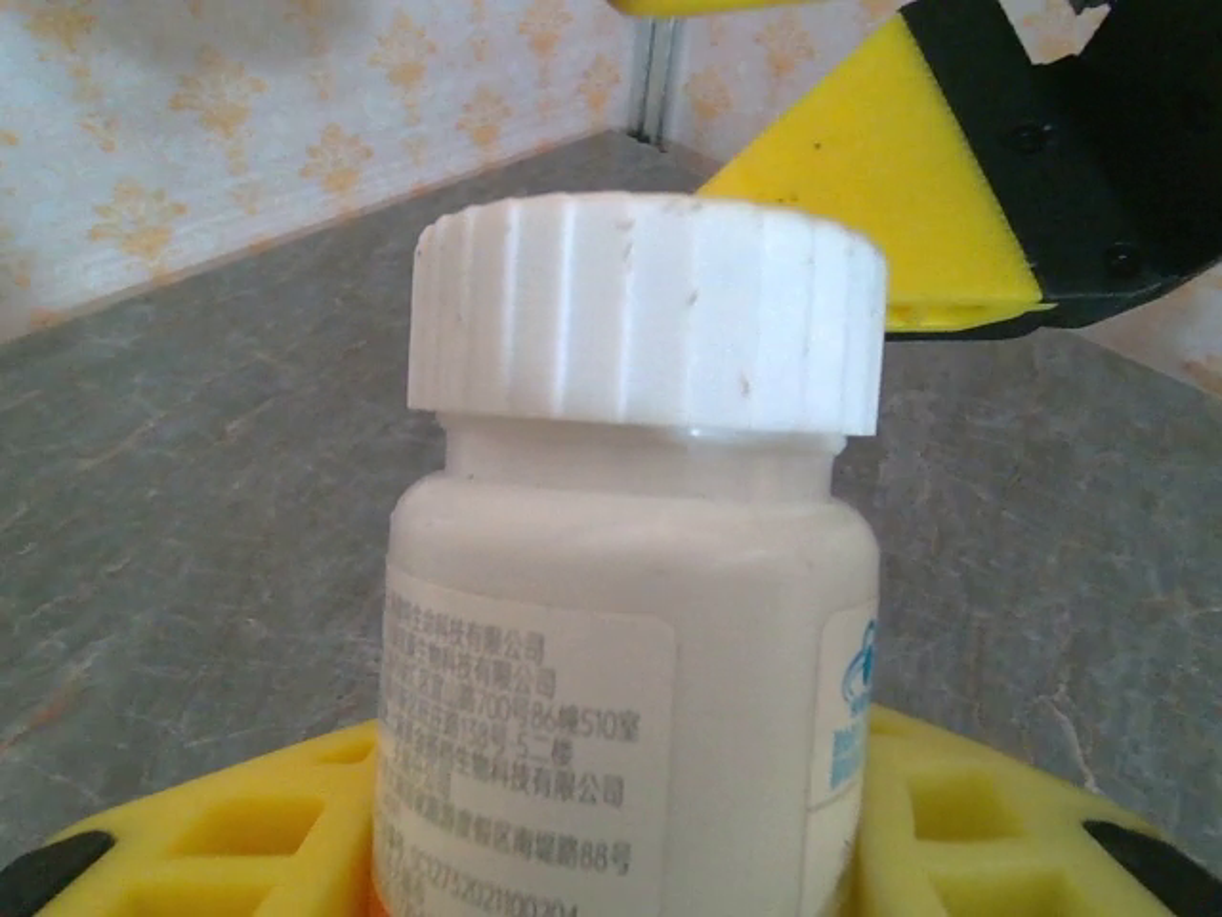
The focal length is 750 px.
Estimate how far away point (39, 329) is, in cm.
44.5
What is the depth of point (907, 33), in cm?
13.1
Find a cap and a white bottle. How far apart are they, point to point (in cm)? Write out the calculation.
Cap: at (652, 310), depth: about 5.2 cm
White bottle: at (634, 583), depth: about 5.1 cm
Offset across the image: about 1.9 cm
Depth offset = 5.2 - 5.1 = 0.1 cm
Distance = sqrt(offset across the image^2 + depth offset^2) = sqrt(1.9^2 + 0.1^2) = 1.9 cm
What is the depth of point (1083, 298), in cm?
12.2
